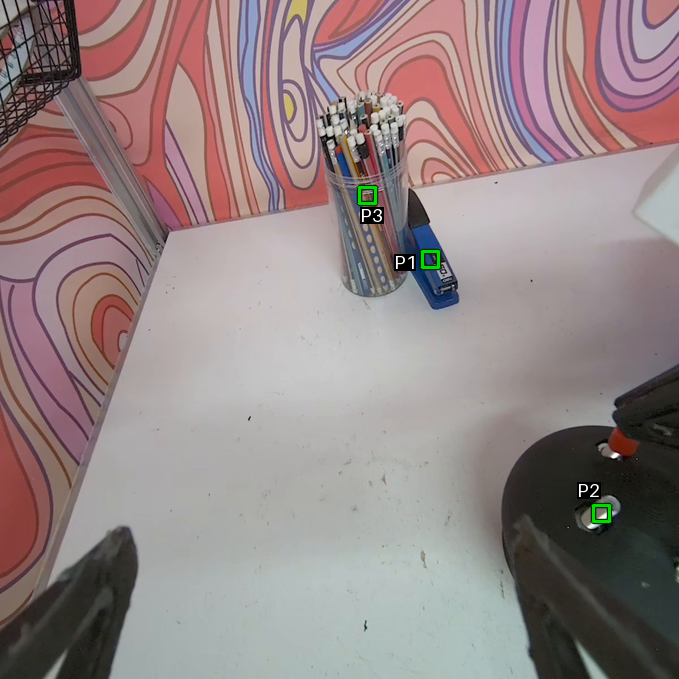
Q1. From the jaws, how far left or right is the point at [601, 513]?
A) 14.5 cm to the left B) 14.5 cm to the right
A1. B

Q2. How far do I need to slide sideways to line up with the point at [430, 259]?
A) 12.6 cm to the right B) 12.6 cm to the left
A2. A

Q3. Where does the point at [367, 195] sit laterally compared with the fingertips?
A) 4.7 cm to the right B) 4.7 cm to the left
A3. A

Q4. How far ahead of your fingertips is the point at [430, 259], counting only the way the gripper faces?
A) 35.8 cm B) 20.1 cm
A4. A

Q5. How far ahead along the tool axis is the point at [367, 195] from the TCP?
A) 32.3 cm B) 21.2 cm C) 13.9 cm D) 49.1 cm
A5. A

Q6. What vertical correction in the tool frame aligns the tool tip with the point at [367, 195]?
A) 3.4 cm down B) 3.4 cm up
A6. B

